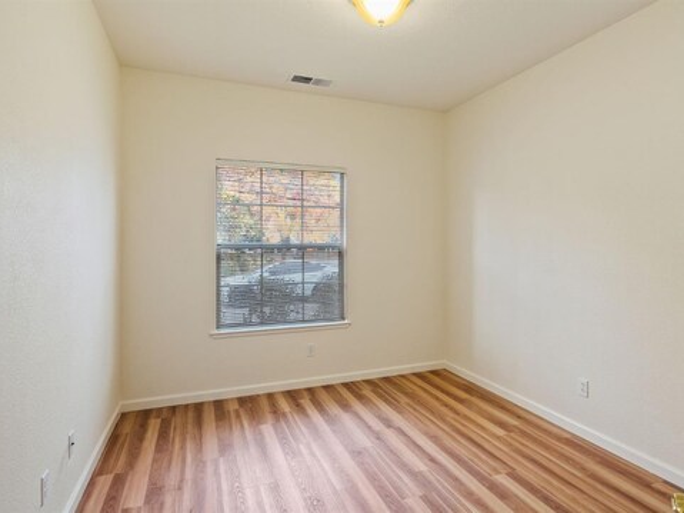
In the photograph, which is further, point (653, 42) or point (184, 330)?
point (184, 330)

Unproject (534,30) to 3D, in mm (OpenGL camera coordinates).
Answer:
(1223, 1428, -2625)

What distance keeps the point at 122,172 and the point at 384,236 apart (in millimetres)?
2266

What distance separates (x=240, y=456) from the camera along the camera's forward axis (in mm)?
2645

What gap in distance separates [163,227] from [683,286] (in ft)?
11.6

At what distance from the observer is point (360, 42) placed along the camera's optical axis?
287 cm

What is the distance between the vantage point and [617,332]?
2.51m

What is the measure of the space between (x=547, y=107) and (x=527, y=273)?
124 centimetres

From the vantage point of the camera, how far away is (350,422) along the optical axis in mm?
3108

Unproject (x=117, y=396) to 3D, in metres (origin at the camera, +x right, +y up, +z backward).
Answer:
(-1.66, -1.04, -3.34)

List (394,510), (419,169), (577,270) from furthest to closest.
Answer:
(419,169) > (577,270) > (394,510)

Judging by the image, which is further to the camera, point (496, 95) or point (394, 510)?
point (496, 95)

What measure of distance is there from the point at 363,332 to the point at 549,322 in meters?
1.71

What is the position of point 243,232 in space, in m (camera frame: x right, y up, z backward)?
(-0.84, 0.21, -3.78)

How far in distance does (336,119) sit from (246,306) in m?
1.88

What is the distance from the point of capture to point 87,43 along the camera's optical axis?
95.2 inches

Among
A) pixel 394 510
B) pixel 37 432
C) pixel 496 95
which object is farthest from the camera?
pixel 496 95

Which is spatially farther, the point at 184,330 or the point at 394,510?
the point at 184,330

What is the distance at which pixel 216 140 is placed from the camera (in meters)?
3.64

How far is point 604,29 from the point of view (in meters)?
2.56

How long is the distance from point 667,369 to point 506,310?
53.2 inches

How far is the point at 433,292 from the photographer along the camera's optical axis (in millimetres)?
4356

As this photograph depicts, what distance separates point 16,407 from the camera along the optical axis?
59.5 inches
